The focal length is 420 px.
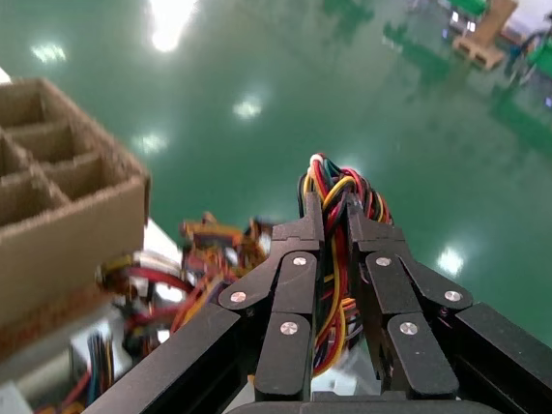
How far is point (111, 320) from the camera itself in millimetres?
462

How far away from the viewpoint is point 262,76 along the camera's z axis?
8.793 feet

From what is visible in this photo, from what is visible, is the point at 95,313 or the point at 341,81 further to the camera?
the point at 341,81

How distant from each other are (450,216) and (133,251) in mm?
1939

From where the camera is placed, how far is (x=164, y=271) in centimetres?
48.6

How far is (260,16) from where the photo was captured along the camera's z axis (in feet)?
10.950

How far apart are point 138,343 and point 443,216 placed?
6.672ft

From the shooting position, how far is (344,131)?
2.515 meters

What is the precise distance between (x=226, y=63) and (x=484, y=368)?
9.022ft

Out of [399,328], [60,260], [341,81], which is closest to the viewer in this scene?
[399,328]

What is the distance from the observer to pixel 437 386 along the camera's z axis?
0.072 m

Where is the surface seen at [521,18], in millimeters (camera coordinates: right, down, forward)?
(3153, -2417, 5152)

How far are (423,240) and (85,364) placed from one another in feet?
5.938

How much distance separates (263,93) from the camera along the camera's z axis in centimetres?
254.9

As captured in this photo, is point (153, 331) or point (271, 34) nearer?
point (153, 331)

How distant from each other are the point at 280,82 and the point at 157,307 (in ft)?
7.782

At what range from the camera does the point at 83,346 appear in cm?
44.0

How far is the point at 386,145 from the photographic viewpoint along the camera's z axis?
2529mm

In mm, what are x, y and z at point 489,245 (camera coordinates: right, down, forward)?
(1116, 200, 2125)

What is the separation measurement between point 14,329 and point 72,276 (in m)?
0.112

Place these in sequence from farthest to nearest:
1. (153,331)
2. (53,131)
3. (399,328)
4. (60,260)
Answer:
(53,131)
(60,260)
(153,331)
(399,328)

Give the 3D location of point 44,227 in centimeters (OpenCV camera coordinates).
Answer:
(-25.6, 2.3, 48.5)
